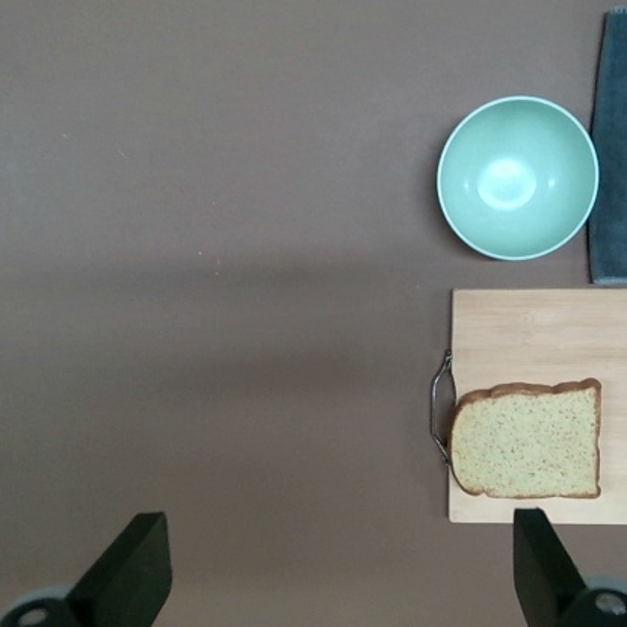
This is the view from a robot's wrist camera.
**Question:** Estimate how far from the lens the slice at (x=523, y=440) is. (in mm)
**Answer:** 549 millimetres

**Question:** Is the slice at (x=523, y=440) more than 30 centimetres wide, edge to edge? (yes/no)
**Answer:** no

